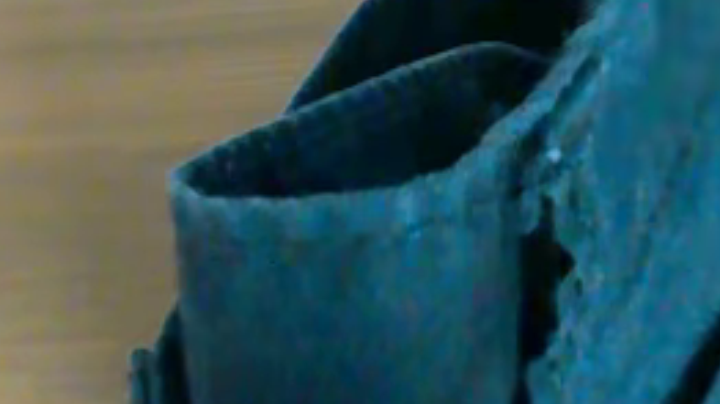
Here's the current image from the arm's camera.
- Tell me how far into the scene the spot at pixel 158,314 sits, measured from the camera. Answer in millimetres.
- approximately 314mm
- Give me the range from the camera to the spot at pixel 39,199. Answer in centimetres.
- approximately 31.6cm
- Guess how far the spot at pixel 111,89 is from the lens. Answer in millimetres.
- approximately 326mm
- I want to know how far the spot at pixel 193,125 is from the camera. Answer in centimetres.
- approximately 32.7cm
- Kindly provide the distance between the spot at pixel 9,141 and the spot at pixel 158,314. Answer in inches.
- approximately 3.3in
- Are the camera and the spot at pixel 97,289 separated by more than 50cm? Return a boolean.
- false
